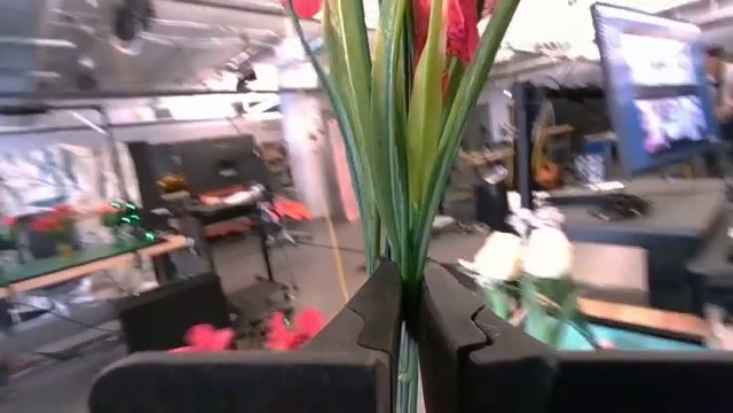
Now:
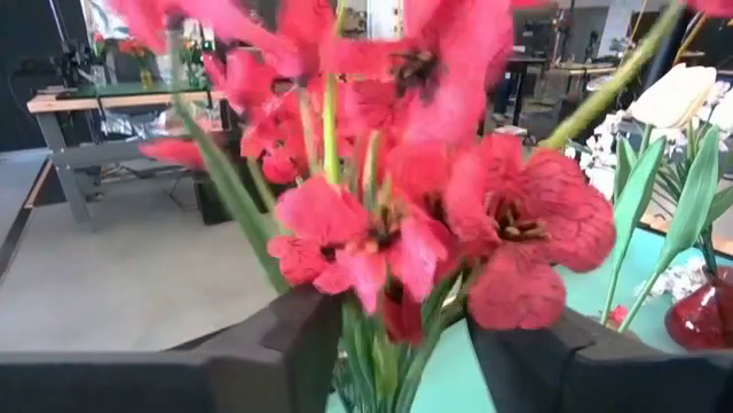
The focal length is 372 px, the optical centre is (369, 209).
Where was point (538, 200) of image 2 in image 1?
out of view
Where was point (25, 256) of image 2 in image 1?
out of view
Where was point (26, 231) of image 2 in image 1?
out of view
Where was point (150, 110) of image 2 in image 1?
[71, 280]
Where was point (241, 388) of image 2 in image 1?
on the gripper
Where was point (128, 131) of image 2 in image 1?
[45, 306]
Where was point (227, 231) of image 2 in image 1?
hidden
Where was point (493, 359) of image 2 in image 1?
on the gripper
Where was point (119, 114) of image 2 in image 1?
[34, 292]
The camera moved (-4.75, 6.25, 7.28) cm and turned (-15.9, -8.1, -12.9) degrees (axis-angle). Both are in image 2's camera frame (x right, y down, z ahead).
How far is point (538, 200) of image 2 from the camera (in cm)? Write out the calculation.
Same point in image 1: out of view, so can't triangulate
Estimated depth ≈ 7.9 cm
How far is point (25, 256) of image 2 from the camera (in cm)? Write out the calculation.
Same point in image 1: out of view, so can't triangulate
Estimated depth ≈ 220.0 cm
